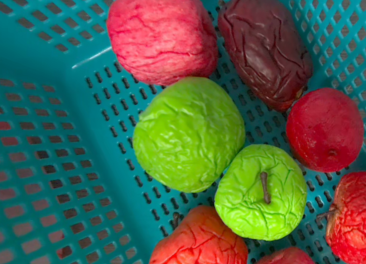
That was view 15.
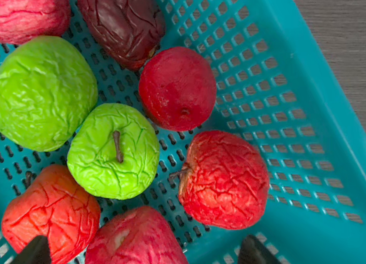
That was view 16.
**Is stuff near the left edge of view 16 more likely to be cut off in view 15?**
no

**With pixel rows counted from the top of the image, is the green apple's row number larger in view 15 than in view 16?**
yes

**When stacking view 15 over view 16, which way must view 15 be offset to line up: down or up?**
up

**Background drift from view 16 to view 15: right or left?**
right

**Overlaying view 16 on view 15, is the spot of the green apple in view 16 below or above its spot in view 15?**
above

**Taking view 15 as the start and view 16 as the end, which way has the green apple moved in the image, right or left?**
left

